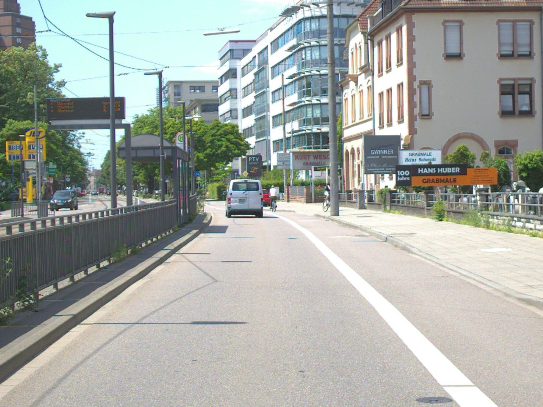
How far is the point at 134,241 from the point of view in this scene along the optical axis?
2441 centimetres

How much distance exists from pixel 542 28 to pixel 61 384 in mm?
66109

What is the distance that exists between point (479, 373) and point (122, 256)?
12963 mm

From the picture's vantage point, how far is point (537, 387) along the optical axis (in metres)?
9.42

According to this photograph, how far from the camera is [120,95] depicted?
24.0 meters

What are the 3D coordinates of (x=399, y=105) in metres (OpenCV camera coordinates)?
(7.97, -6.09, 78.39)

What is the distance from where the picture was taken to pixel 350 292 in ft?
60.2

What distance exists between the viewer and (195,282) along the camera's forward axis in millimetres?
20261

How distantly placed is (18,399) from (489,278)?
13.1m

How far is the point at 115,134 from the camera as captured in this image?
88.3 ft

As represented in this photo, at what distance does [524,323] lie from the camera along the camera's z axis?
45.4ft

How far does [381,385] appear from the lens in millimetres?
9523

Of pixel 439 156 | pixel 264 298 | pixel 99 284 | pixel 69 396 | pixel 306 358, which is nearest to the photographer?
pixel 69 396

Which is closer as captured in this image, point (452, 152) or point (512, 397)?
point (512, 397)

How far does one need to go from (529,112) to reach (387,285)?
5449 cm

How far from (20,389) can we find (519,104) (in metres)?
65.9

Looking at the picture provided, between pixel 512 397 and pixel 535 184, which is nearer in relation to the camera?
pixel 512 397

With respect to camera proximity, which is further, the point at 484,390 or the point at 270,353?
the point at 270,353

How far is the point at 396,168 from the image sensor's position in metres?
71.9

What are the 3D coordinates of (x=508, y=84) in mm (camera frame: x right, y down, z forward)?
(13607, -6778, 72001)

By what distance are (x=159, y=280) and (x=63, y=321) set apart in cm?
747

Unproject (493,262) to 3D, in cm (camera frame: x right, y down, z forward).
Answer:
(436, 116, 2478)

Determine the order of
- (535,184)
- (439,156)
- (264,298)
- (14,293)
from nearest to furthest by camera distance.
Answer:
(14,293), (264,298), (535,184), (439,156)
